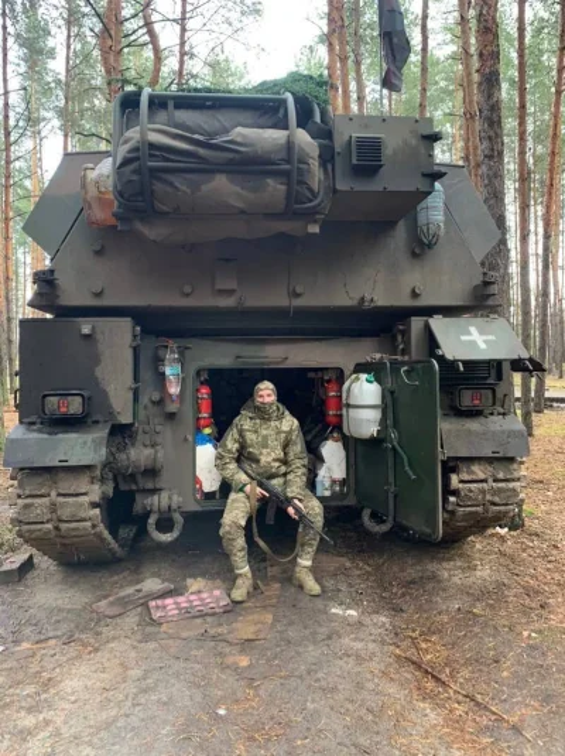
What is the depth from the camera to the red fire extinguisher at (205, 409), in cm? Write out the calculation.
Opposite edges: (204, 382), (204, 429)
Physical span across the line of sight ≈ 32.2 cm
Span in the image = 429 - 382 = 47 px
Focal length ≈ 620 px
Depth = focal length · physical span / span in the image = 620 · 32.2 / 47 = 424.8 cm
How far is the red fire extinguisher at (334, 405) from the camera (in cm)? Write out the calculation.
Opposite edges: (333, 377), (332, 427)
Physical span across the line of sight ≈ 35.5 cm
Span in the image = √((333 - 332)² + (427 - 377)²) = 50 px
Depth = focal length · physical span / span in the image = 620 · 35.5 / 50 = 440.2 cm
